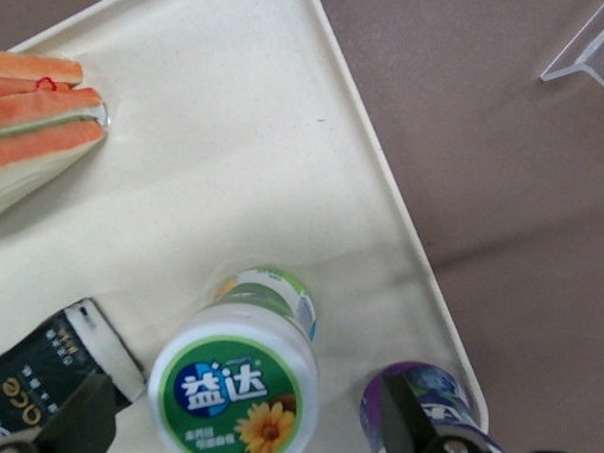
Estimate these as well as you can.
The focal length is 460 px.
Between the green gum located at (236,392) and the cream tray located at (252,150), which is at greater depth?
Farther: the cream tray
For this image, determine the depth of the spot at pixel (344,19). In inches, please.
8.1 in.
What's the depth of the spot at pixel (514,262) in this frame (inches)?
I'd estimate 8.6 in.
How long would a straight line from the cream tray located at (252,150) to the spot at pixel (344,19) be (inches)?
Somewhere around 2.8 in.
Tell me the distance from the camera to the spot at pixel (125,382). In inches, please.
Maybe 8.4 in.
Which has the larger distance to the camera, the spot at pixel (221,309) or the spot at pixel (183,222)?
The spot at pixel (183,222) is further.
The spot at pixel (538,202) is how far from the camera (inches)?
8.4 in from the camera.
